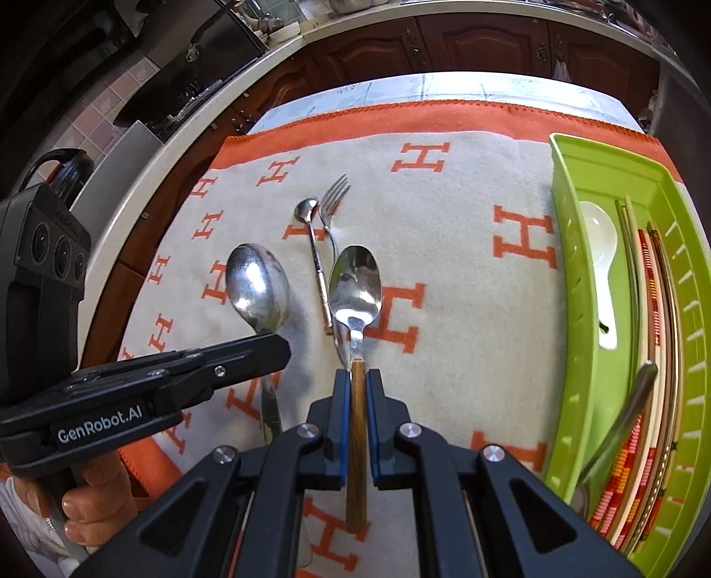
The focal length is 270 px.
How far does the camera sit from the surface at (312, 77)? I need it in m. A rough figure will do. 0.60
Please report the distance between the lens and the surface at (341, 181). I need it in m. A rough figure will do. 0.23
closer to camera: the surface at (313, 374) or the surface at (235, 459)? surface at (235, 459)
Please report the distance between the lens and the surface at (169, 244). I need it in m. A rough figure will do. 0.32
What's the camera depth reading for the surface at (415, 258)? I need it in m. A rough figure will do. 0.17
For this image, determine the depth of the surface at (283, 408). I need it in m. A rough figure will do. 0.16
